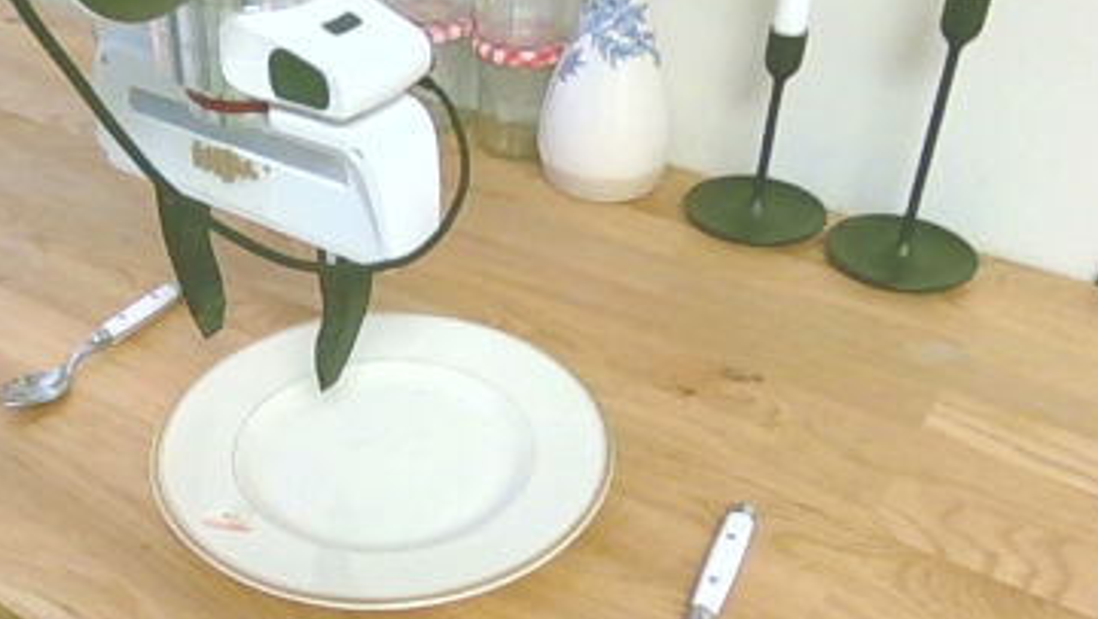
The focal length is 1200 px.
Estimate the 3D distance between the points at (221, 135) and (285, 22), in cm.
8.5
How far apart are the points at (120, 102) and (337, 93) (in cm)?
16.2
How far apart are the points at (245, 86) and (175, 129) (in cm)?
8.5
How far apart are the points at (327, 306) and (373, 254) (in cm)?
5.9
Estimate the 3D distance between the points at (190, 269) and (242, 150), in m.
0.10
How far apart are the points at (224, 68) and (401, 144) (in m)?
0.08
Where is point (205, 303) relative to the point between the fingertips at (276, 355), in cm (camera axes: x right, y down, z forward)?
-3.9, -2.9, -0.4
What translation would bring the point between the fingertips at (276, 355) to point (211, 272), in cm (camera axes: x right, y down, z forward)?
-3.4, -4.5, -0.9
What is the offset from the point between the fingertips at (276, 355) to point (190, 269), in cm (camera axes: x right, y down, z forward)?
-4.5, -4.6, -1.3
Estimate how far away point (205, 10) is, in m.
0.51
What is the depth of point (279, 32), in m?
0.51
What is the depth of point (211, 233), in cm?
65.2
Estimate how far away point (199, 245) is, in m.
0.65
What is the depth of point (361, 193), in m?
0.54
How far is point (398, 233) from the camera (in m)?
0.54
